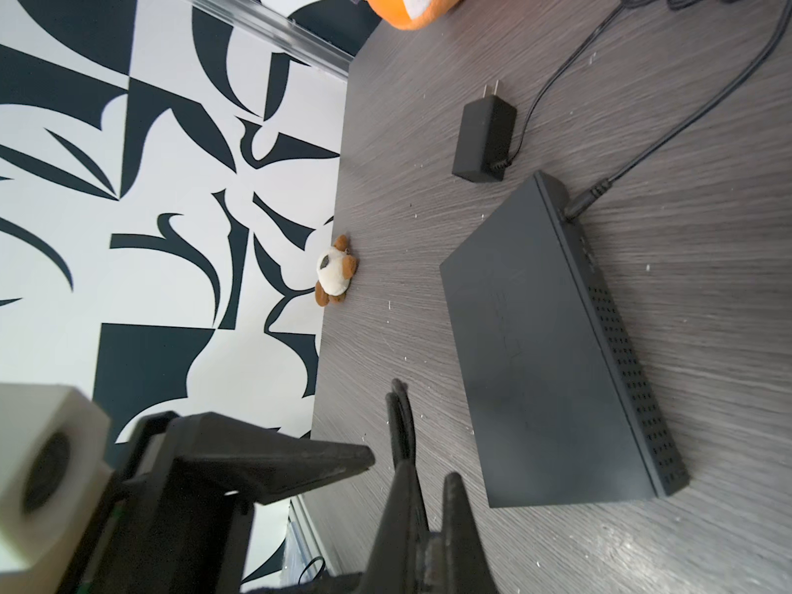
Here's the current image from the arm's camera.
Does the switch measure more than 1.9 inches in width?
yes
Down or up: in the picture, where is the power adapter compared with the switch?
up
